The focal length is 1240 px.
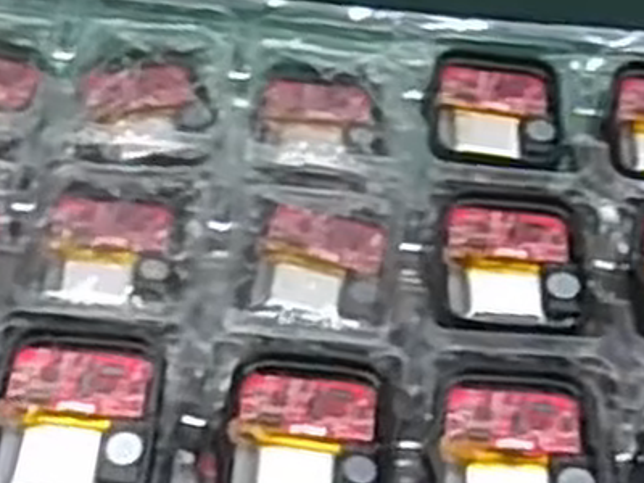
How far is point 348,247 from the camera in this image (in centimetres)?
32.3

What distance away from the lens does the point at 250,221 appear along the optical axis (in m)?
0.33

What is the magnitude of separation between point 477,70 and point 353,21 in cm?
3.9

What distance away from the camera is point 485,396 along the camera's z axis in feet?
0.93

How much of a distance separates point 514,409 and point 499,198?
6.4 cm

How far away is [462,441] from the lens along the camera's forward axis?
278 millimetres

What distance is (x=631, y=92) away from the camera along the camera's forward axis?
354mm

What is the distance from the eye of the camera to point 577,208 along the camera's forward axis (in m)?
0.32

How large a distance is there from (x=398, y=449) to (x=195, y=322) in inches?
2.31

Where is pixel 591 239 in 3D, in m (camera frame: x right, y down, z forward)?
(0.069, -0.001, 0.316)

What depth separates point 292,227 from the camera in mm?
325

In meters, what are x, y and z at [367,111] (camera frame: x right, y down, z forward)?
(0.013, -0.038, 0.359)

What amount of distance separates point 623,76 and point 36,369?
7.34 inches

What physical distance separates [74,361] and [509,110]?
145 mm

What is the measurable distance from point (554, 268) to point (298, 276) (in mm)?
65

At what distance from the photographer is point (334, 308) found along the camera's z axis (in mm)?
307

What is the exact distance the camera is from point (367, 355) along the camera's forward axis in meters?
0.29

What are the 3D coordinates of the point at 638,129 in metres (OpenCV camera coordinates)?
(0.089, -0.032, 0.349)
